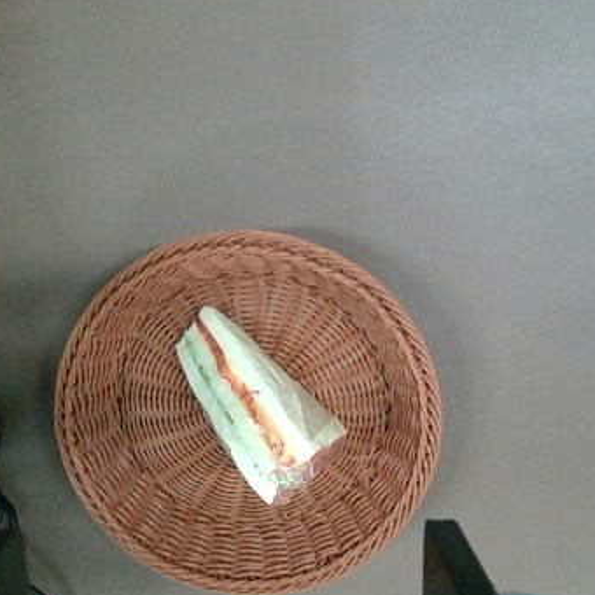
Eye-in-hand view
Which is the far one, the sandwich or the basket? The basket is further.
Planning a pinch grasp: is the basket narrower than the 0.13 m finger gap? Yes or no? No
